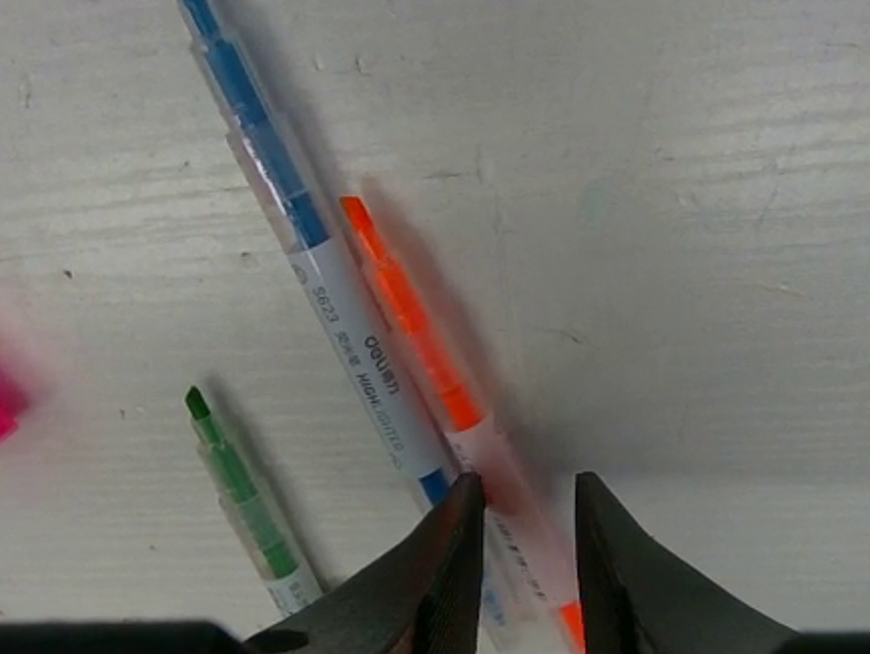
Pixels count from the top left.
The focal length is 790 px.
### If this picture were rotated 90 degrees clockwise, which of the slim orange pen at column 411, row 317 or the blue pen at column 291, row 217 would be further left?
the slim orange pen

### Moving sideways, through which edge could the blue pen at column 291, row 217 leave the frame after the shorter trip: right or left?
left

